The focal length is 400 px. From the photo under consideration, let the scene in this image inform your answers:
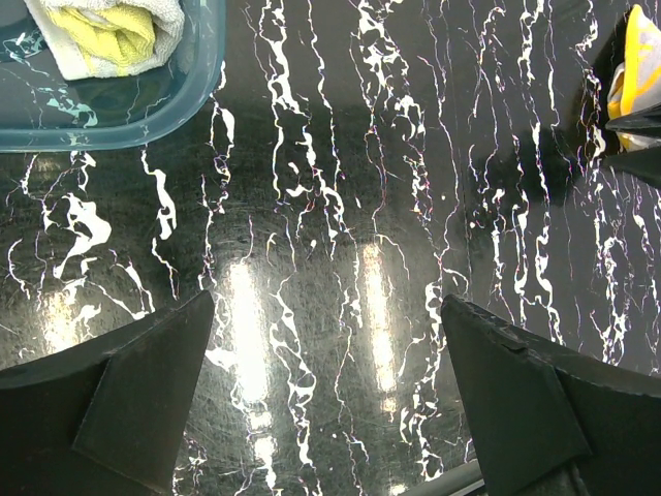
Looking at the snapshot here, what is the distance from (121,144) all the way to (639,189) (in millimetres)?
667

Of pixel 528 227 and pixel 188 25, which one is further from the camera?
pixel 528 227

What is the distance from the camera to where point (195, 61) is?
24.3 centimetres

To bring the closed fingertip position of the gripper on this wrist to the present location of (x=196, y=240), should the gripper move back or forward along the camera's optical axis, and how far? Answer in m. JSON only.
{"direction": "forward", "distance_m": 0.165}

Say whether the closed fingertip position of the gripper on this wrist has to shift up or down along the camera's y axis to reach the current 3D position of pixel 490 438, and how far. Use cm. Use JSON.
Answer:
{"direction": "down", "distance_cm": 3.0}

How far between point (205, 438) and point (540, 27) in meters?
0.58

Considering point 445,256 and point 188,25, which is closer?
point 188,25

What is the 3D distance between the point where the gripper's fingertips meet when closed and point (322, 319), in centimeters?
21.5

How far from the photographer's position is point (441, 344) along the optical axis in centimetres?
41.8

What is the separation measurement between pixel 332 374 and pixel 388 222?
152 millimetres

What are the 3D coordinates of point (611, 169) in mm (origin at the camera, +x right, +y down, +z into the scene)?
(386, -113, 550)

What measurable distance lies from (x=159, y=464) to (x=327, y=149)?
301 mm

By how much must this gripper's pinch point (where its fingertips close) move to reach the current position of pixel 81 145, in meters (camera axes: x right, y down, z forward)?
(-0.135, -0.077, 0.068)

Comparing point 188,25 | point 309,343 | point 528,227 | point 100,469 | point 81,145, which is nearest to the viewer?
point 100,469

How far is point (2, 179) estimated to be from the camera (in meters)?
0.26

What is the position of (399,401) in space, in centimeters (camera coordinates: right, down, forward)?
(6.6, 14.7, 39.6)

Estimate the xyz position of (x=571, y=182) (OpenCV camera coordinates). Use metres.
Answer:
(0.307, -0.089, 0.511)

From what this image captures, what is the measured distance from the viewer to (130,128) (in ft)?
0.75

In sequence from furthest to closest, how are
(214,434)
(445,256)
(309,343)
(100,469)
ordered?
(445,256), (309,343), (214,434), (100,469)

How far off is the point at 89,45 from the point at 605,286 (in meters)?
0.63

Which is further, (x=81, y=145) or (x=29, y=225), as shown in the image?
(x=29, y=225)

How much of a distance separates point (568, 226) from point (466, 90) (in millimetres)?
224

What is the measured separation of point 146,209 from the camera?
299mm

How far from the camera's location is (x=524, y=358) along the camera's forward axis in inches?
3.46

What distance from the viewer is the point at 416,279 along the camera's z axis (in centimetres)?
40.5

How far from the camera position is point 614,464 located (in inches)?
2.46

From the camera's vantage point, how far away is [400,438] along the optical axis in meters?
0.40
